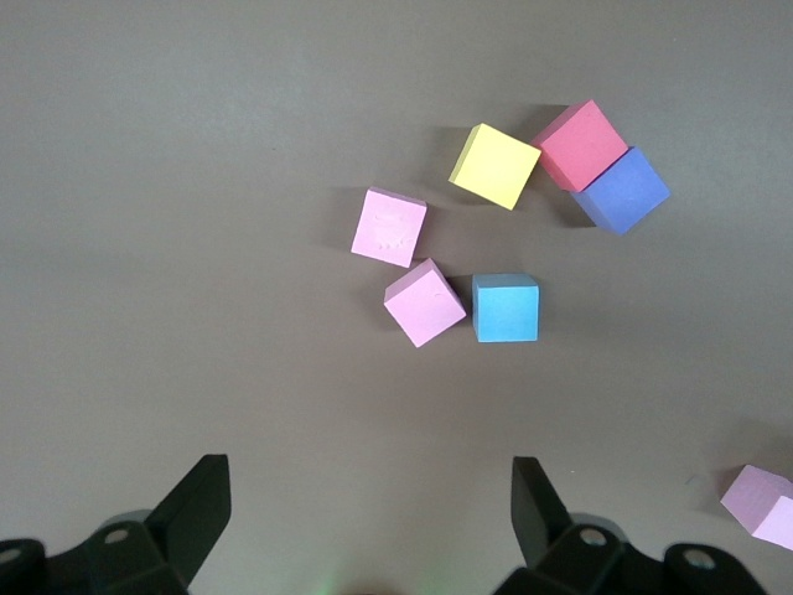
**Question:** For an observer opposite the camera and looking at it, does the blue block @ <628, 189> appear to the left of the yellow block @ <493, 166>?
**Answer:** Yes.

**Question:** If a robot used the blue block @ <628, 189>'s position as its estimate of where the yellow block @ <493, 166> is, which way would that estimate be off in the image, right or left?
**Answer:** Right.

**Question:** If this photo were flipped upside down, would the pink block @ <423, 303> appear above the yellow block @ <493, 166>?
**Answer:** Yes.

